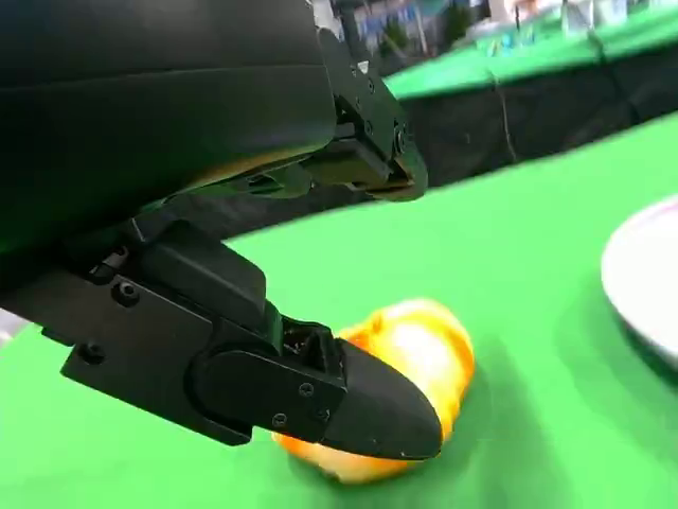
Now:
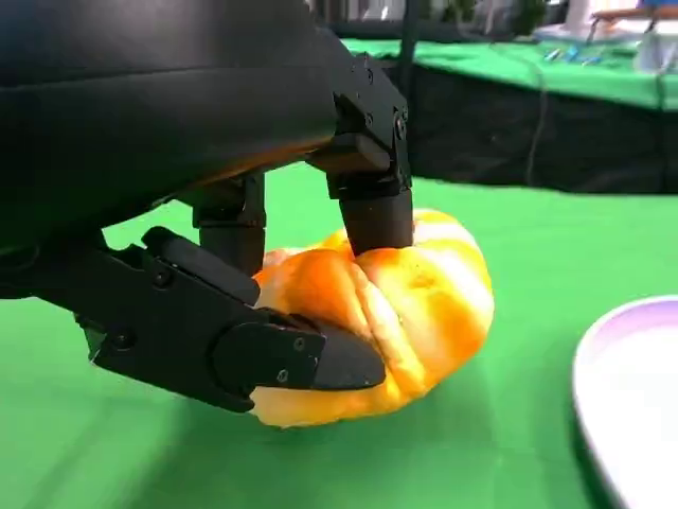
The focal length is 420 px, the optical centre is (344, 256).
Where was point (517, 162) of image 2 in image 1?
[497, 149]
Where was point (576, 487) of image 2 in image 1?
[651, 365]
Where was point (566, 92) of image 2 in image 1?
[516, 75]
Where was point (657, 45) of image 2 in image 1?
[576, 8]
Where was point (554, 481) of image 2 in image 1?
[632, 368]
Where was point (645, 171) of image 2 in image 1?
[615, 114]
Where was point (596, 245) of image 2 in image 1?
[595, 188]
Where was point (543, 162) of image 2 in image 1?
[521, 140]
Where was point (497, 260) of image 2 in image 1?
[516, 230]
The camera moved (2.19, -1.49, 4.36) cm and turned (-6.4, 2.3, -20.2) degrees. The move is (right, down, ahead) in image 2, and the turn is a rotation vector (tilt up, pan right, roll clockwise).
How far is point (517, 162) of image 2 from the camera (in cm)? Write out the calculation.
In image 1: (497, 149)
Lens distortion: small
Corrected for the turn = (497, 149) rotated by (6.4, -2.3, 20.2) degrees = (518, 159)
Disparity in y = 159 - 162 = -3 px, too small to triangulate
Estimated depth ≈ 79.0 cm
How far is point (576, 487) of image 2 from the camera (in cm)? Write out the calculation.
In image 1: (651, 365)
Lens distortion: small
Corrected for the turn = (651, 365) rotated by (6.4, -2.3, 20.2) degrees = (572, 405)
Disparity in y = 405 - 487 = -82 px
Pixels from centre = 405 - 256 = 149 px
Depth = (focal length · move down - pixels from centre · move ahead) / disparity = (420 · (-1.49) - 149 · 4.36) / (-82) = (-625.8 - 649.64) / (-82) = -1275.44 / (-82) = 15.6 cm
